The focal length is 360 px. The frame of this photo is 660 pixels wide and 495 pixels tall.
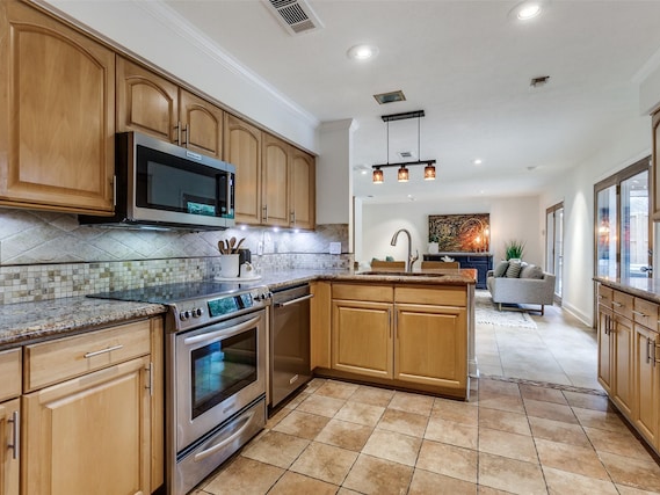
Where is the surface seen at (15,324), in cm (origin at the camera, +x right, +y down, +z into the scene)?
(-102, 25, 111)

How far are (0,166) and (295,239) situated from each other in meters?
2.66

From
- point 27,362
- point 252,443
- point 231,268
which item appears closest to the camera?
point 27,362

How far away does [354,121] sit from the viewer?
3.59 metres

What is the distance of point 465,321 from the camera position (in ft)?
8.67

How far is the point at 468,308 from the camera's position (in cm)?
278

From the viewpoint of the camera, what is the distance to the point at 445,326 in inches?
106

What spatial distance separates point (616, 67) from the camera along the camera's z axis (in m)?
2.59

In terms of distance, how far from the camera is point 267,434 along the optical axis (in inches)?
85.1

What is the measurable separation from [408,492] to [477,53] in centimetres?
258

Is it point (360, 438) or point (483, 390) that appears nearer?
point (360, 438)

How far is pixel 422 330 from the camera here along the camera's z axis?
9.00ft

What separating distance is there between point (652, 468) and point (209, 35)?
3.39 m

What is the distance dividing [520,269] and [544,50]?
459 cm

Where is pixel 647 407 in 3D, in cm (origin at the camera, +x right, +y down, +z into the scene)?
(169, 85, 198)

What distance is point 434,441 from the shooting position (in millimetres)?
2130

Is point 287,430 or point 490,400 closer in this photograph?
point 287,430

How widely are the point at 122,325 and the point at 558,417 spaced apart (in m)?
2.71

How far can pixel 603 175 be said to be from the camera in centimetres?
467

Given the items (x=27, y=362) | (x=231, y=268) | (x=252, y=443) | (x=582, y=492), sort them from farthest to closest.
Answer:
(x=231, y=268), (x=252, y=443), (x=582, y=492), (x=27, y=362)

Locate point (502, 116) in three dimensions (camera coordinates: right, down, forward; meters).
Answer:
(1.67, -1.27, 3.54)

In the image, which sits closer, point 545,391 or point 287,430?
point 287,430

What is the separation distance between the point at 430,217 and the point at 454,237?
0.83m
